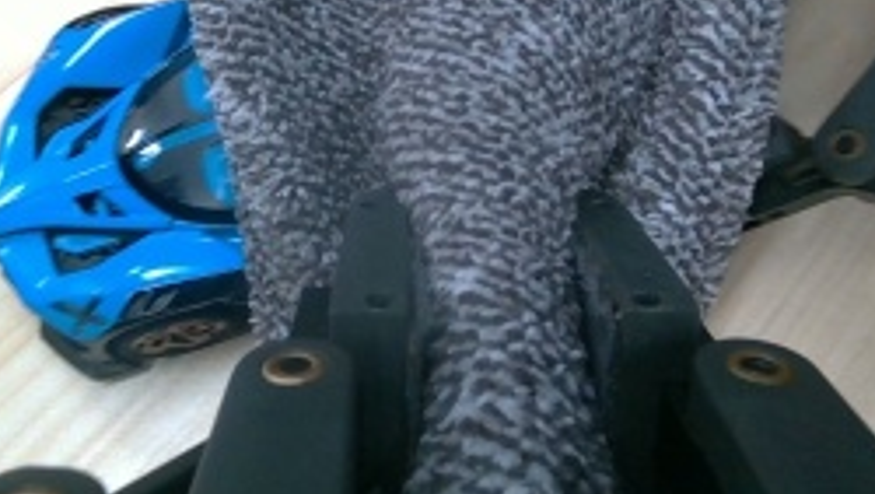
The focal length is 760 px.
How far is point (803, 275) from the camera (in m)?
0.150
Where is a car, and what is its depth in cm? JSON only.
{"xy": [110, 197], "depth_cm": 13.8}
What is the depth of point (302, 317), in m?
0.087
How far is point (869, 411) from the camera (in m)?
0.139
